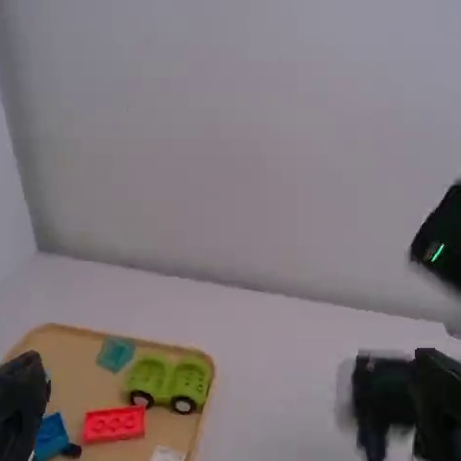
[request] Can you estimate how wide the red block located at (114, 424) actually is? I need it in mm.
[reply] I'd say 34 mm.
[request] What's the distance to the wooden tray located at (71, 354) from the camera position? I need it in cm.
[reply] About 49.2 cm.
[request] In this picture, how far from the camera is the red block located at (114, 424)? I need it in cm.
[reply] It's 40.0 cm away.
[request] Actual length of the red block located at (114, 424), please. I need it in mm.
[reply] It measures roughly 64 mm.
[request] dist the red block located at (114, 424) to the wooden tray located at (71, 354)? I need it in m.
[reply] The distance is about 0.134 m.
